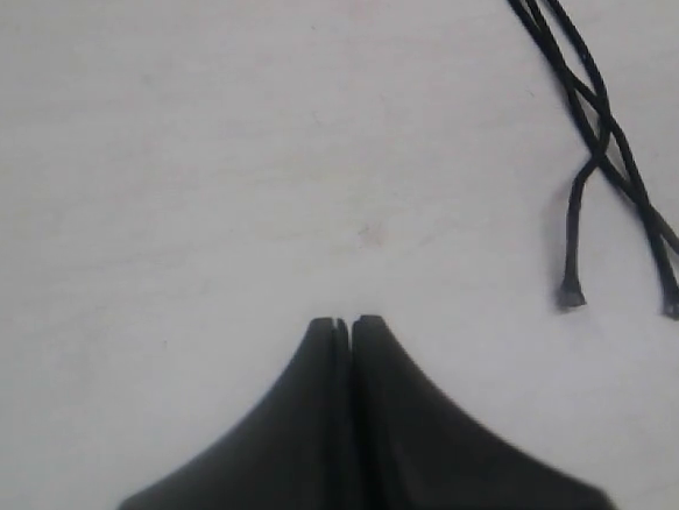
Prompt: depth check: pixel column 219, row 299 vs pixel column 34, row 51, which is farther
Response: pixel column 34, row 51

Prompt: Can you estimate how far pixel column 115, row 314 is from pixel column 231, row 63? Answer in cm. No need to be exact. Number only.
Response: 19

Prompt: Work out how far pixel column 445, row 77 is from the camera's viewpoint. Answer in cm. No need to be exact. Number only.
Response: 42

Prompt: Please identify which of pixel column 115, row 314 and pixel column 408, row 137 is nearest the camera.
Response: pixel column 115, row 314

Prompt: Tell me how far into the scene pixel column 231, row 63 sits, measured from the camera. Answer in cm. No need to be exact. Number only.
Response: 40

Prompt: How far does the camera sit from pixel column 165, row 207? Answer in cm. No need to be exact. Number only.
Response: 35

